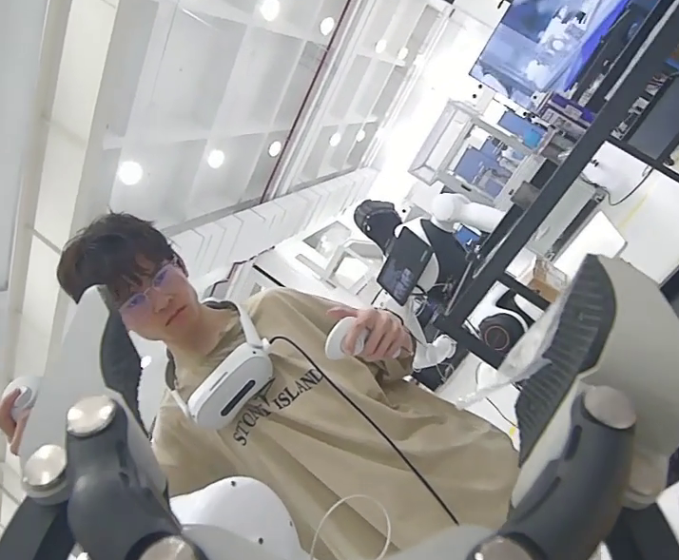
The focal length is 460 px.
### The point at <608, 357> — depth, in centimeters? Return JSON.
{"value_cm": 8.1}

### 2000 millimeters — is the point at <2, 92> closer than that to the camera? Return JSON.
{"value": false}

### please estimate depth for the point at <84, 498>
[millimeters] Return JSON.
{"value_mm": 71}

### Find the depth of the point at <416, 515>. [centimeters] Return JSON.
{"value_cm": 65.2}

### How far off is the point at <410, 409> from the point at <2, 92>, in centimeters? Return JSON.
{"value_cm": 298.5}

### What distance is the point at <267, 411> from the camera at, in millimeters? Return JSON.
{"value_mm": 749}

